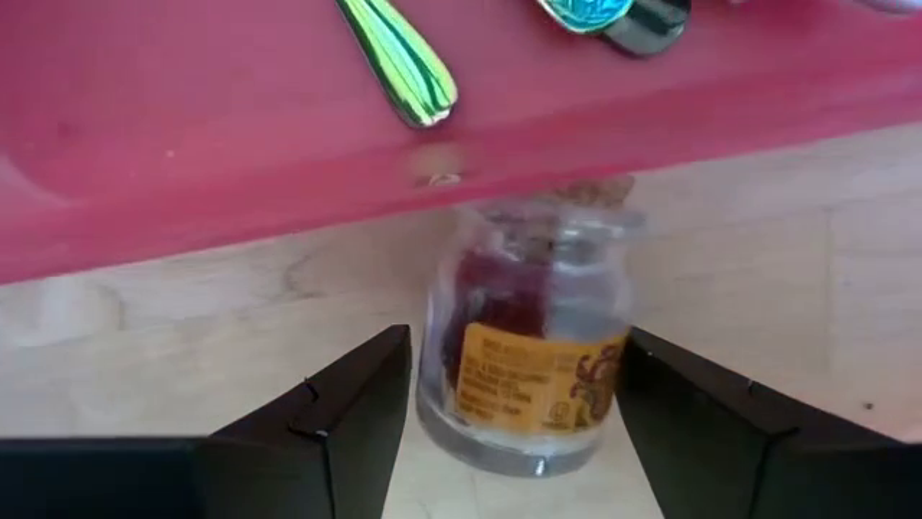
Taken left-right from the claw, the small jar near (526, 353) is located 0.1 cm to the right.
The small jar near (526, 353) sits 8.3 cm from the camera.
